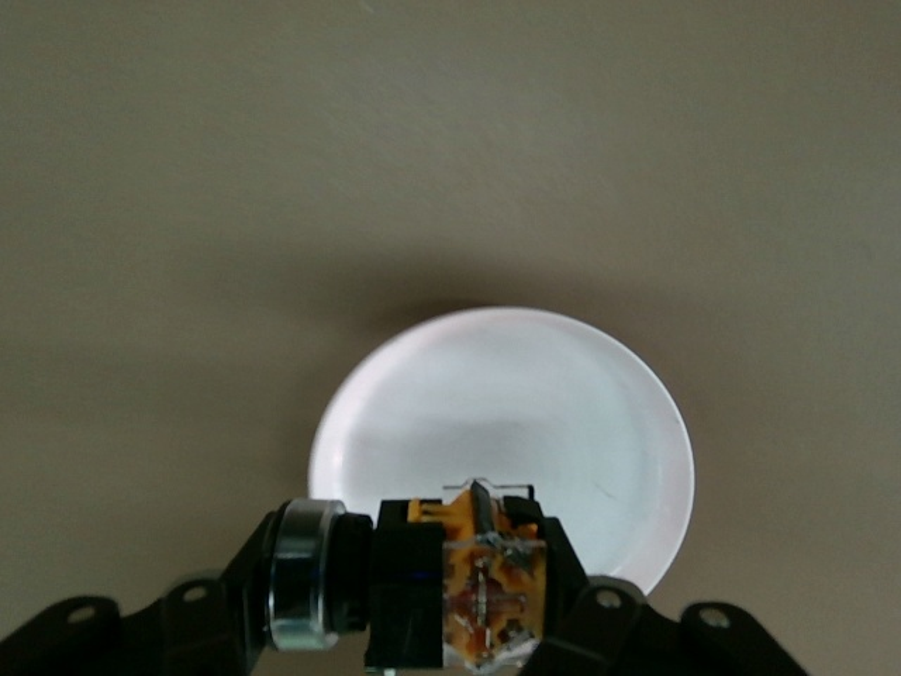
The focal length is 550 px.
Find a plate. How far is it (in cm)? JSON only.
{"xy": [504, 395], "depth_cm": 26.1}
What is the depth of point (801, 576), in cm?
28.4
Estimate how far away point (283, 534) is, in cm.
12.9
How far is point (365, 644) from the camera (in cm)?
28.9
